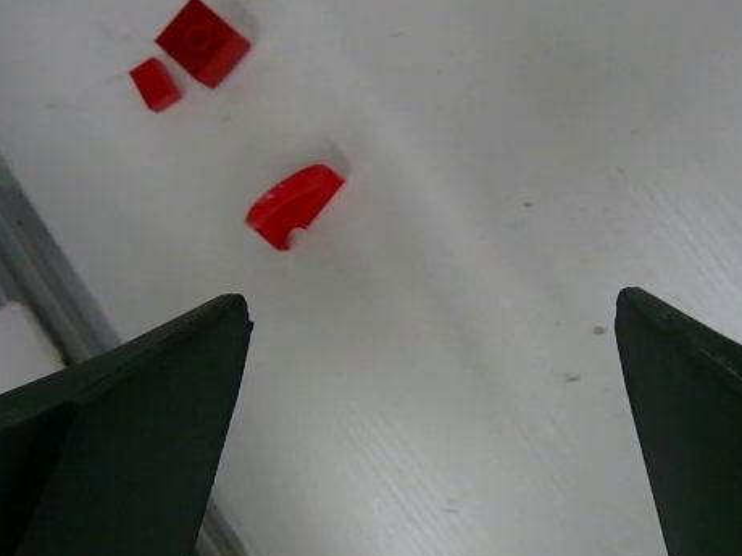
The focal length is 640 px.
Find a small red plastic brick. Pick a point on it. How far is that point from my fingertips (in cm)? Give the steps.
Where the fingertips would meet: at (431, 304), depth ~ 14.9 cm
Small red plastic brick: at (200, 41), depth ~ 31.7 cm
Forward = object depth - fingertip depth = 31.7 - 14.9 = 16.8 cm
Right of the fingertips ~ -12.1 cm
Down from the fingertips ~ -11.0 cm
Total distance = sqrt(forward**2 + right**2 + down**2) = sqrt(16.8**2 + (-12.1)**2 + (-11.0)**2) = 23.4 cm
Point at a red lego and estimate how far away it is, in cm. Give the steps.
Position in the image: (150, 76)
Opposite edges: (143, 63), (168, 107)
Size in pixels = sqrt((168 - 143)**2 + (107 - 63)**2) = 51 px
Real size ~ 2.5 cm
Depth = focal length * real size / size in pixels = 640 * 2.5 / 51 = 31.4 cm
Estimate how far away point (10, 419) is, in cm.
7.7
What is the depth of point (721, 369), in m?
0.094
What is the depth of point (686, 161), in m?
0.311
